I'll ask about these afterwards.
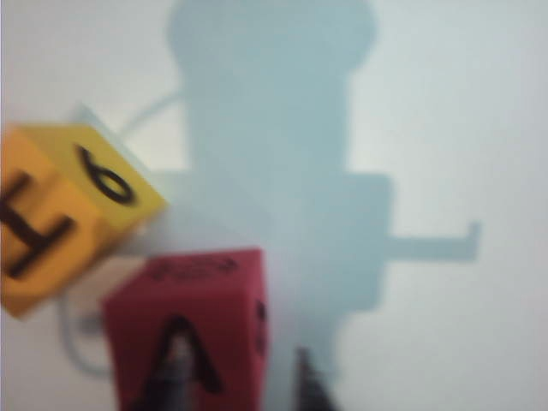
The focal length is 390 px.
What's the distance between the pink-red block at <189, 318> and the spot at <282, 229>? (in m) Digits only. 0.066
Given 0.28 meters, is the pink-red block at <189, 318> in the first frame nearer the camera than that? yep
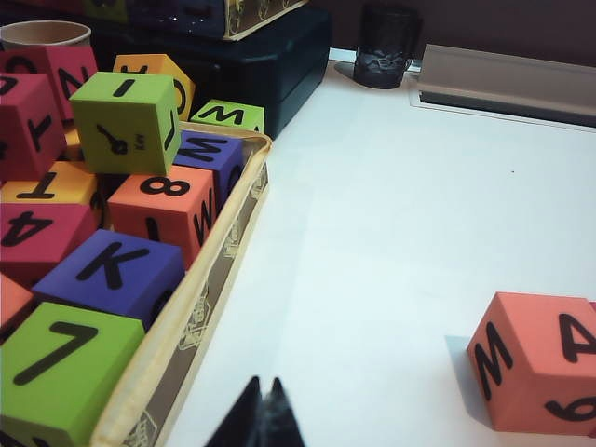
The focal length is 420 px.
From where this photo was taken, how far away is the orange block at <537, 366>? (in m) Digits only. 0.200
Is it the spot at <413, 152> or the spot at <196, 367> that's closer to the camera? spot at <196, 367>
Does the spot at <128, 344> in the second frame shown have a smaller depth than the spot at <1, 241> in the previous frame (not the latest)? nope
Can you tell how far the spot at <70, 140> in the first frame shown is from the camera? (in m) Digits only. 0.147
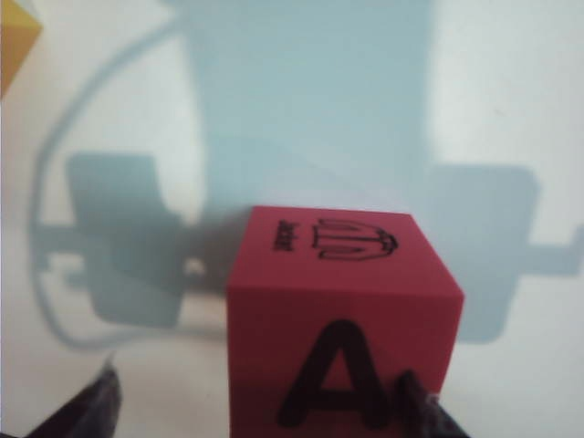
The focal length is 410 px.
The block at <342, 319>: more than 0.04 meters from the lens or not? yep
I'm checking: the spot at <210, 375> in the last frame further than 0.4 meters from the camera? nope
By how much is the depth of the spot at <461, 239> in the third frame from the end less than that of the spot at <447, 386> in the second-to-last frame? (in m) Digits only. 0.059
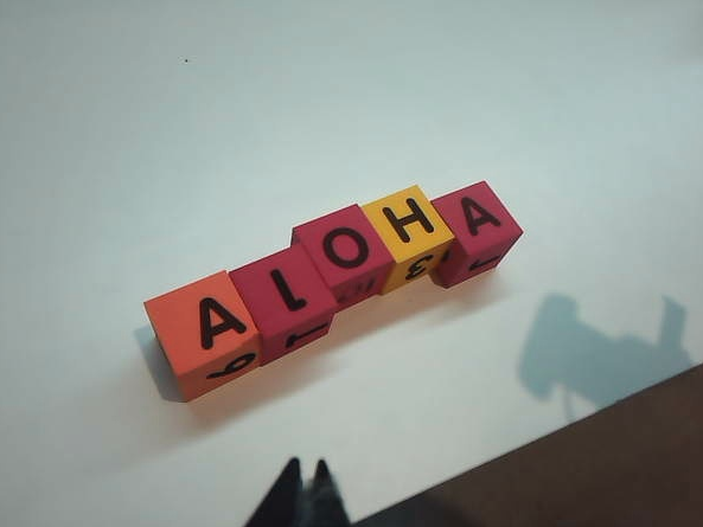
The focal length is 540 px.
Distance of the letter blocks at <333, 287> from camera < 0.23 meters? nope
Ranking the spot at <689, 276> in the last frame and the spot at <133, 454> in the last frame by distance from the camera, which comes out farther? spot at <689, 276> in the last frame
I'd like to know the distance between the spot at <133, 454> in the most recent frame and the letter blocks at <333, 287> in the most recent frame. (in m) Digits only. 0.154
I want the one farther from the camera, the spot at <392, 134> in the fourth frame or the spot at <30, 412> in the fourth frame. spot at <392, 134> in the fourth frame
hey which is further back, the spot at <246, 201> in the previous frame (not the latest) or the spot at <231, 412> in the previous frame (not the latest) spot at <246, 201> in the previous frame (not the latest)
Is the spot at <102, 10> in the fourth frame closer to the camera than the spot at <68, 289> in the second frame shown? nope
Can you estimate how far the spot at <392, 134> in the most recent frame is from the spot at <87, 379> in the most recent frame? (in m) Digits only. 0.311
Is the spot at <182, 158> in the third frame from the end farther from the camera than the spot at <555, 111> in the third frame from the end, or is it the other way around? spot at <555, 111> in the third frame from the end
